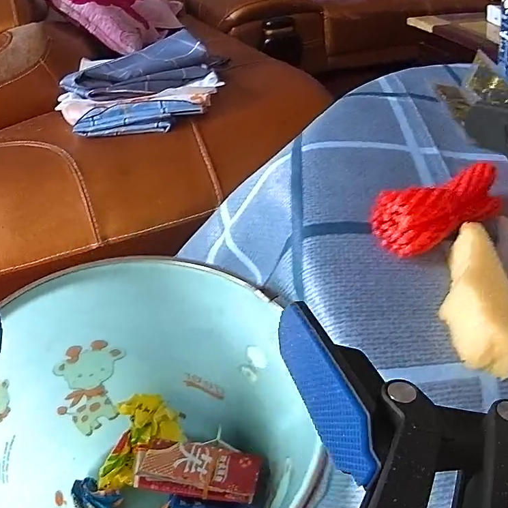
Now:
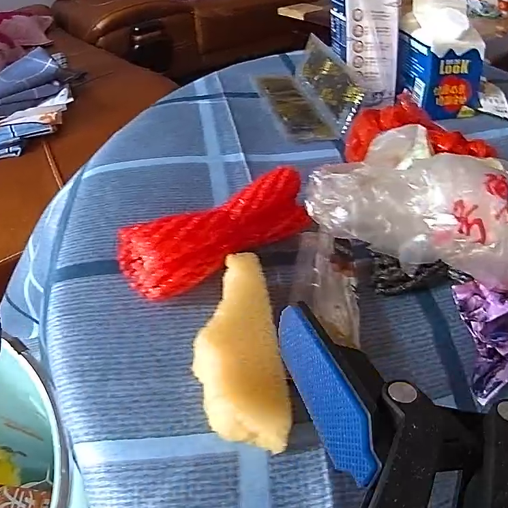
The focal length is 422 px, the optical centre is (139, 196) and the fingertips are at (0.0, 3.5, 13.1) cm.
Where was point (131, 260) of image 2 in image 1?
[383, 221]
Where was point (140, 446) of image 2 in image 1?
[409, 373]
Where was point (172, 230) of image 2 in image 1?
[422, 198]
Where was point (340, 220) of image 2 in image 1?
out of view
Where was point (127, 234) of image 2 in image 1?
[385, 198]
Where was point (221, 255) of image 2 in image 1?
[451, 224]
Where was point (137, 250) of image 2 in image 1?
[390, 212]
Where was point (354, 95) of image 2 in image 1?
out of view
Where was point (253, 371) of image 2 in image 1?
[501, 310]
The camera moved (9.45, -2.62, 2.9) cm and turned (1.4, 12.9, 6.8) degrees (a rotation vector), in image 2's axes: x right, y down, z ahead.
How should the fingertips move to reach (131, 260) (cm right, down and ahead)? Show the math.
Match in image 1: (383, 221)
Lens distortion: too large to triangulate
Depth: about 21.1 cm
Right of the camera = (x - centre x) * depth / focal length = (131 - 139) * 21.1 / 422 = -0.4 cm
Down from the camera = (y - centre y) * depth / focal length = (260 - 196) * 21.1 / 422 = 3.2 cm
From the fingertips = (right, down, depth) - fingertips = (-0.4, 3.2, 21.1) - (0.0, 3.5, 13.1) = (-0.4, -0.3, 8.0) cm
Is that point where the fingertips would close? no
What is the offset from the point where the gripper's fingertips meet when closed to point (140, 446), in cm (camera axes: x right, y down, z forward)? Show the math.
Match in image 1: (409, 373)
Lens distortion: too large to triangulate
Depth: about 14.4 cm
Right of the camera: about 0.0 cm
Down from the camera: about 9.8 cm
From the fingertips = (right, down, depth) - fingertips = (0.0, 9.8, 14.4) - (0.0, 3.5, 13.1) = (0.0, 6.3, 1.3) cm
Is that point where the fingertips would close? no
